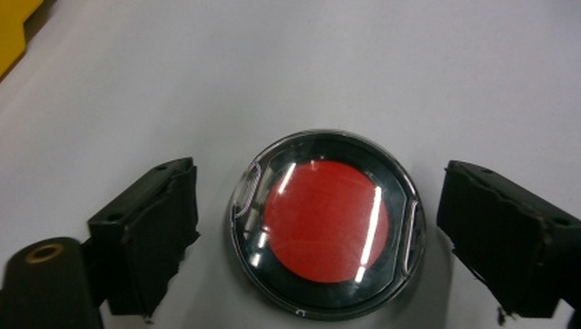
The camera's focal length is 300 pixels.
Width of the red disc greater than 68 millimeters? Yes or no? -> No.
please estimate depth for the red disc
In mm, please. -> 96 millimeters.
